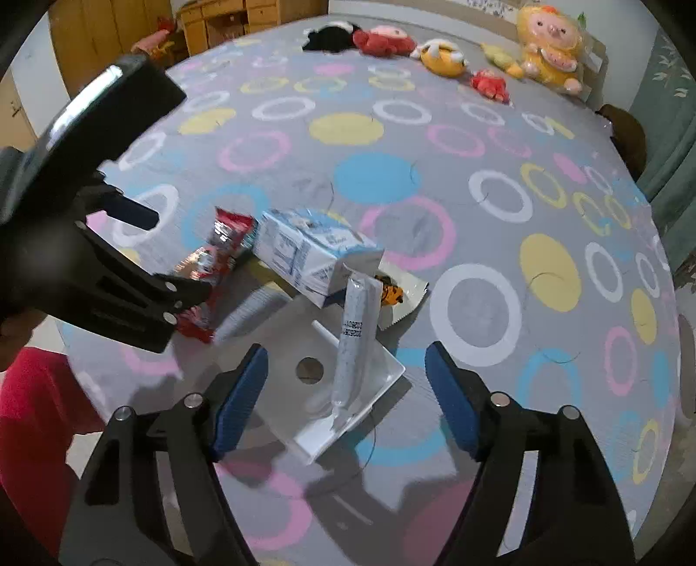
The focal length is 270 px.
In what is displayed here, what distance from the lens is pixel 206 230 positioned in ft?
0.854

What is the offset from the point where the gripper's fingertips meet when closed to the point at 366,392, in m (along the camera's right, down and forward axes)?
(0.012, 0.041, 0.044)

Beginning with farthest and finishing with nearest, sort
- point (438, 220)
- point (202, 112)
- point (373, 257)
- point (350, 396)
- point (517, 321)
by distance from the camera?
point (202, 112), point (438, 220), point (517, 321), point (373, 257), point (350, 396)

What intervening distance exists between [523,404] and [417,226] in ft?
0.701

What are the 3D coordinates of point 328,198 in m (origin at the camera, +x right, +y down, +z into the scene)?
(-0.022, -0.091, 0.289)

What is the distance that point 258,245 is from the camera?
0.678ft

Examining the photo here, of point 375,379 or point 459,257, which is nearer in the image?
point 375,379

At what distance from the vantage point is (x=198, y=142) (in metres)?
0.344

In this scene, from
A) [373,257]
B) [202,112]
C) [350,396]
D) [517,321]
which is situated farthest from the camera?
[202,112]

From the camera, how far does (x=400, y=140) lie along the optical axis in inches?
13.98

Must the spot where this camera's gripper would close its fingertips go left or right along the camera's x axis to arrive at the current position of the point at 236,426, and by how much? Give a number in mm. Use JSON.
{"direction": "left", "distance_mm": 40}

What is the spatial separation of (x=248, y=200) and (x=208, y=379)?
0.648ft

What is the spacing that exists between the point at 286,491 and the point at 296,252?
7.17 inches

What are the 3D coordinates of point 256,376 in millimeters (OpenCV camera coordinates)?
(-38, 41, 103)

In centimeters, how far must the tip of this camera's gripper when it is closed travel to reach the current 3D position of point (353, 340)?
3.0

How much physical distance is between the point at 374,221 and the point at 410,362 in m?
0.147

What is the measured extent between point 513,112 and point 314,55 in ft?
1.934

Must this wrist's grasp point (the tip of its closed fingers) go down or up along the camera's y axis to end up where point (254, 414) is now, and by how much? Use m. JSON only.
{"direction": "down", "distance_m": 0.067}

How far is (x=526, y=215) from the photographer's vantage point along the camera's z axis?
302 millimetres

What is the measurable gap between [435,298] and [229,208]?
24.0cm

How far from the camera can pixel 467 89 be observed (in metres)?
0.523

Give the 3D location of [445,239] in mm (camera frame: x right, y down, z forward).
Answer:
(105, -43, 272)

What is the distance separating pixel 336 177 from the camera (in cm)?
30.6

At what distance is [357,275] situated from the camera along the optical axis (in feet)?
0.546

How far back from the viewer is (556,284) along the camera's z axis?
0.830 feet

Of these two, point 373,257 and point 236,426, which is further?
point 373,257

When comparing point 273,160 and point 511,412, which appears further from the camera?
point 273,160
